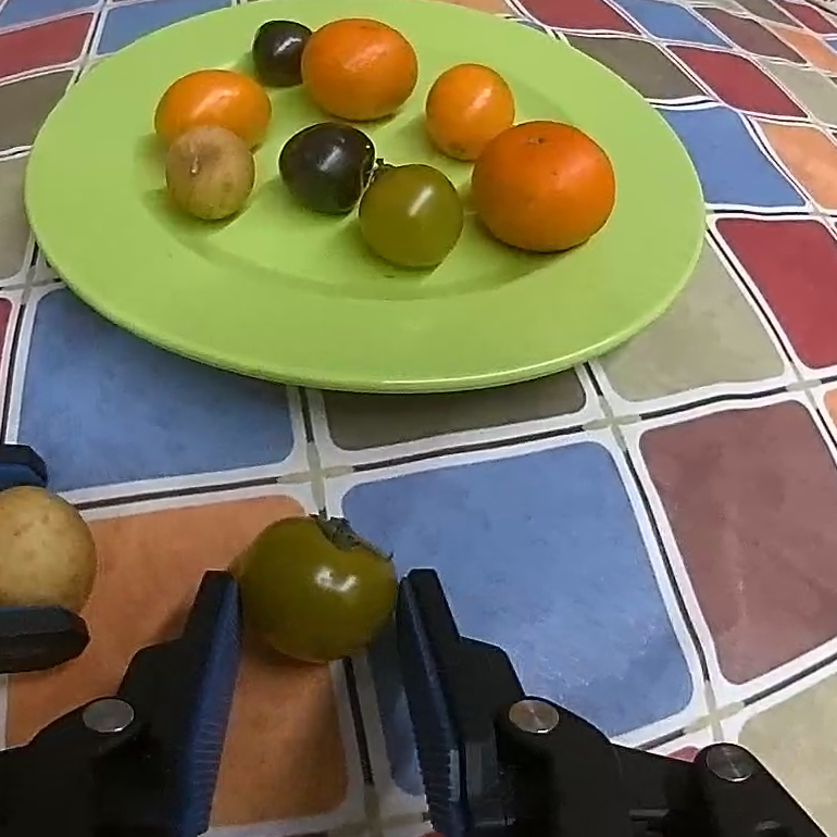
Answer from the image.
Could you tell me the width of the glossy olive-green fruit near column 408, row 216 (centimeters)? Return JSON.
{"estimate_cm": 2.7}
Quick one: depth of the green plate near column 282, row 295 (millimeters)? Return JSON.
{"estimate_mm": 164}
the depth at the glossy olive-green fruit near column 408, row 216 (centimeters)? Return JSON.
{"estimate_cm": 16.5}
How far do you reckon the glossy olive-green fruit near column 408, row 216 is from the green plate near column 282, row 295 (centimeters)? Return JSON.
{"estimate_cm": 3.8}
